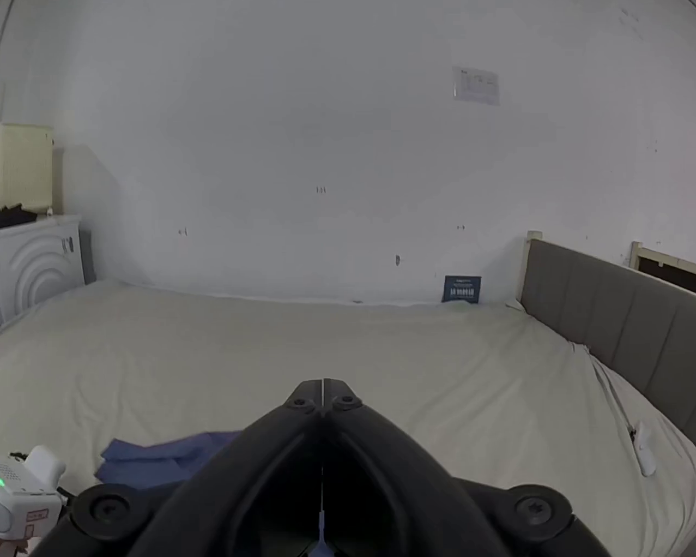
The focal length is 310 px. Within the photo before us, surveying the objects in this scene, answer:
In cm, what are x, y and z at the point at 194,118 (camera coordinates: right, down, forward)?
(-69.2, -72.4, 115.8)

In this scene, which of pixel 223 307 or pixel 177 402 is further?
pixel 223 307

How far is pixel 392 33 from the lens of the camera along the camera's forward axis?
1047 mm

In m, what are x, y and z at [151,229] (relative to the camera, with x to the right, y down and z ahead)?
(-0.969, -0.229, 1.306)

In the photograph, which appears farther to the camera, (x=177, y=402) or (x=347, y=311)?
(x=347, y=311)

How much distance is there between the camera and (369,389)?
2.337 feet

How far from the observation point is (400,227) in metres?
1.286

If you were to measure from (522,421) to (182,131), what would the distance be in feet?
5.346

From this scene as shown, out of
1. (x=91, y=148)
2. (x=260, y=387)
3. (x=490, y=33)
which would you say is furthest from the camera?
(x=91, y=148)

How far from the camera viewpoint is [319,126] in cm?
117.4

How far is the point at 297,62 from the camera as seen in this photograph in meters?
1.092

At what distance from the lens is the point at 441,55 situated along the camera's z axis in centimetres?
107.0

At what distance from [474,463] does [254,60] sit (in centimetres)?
156.7

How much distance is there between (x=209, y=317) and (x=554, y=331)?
4.137 ft

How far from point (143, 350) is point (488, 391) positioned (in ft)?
3.048

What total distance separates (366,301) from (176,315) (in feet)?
2.533

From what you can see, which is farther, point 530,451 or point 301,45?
point 301,45

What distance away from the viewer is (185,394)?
60.8 centimetres

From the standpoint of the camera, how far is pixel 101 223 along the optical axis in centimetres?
130.0

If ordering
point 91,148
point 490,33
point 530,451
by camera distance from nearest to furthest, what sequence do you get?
1. point 530,451
2. point 490,33
3. point 91,148

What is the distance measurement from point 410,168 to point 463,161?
0.240 meters

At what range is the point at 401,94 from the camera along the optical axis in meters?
1.129

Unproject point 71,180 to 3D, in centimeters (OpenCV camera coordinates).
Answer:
(-159.1, -53.7, 123.1)
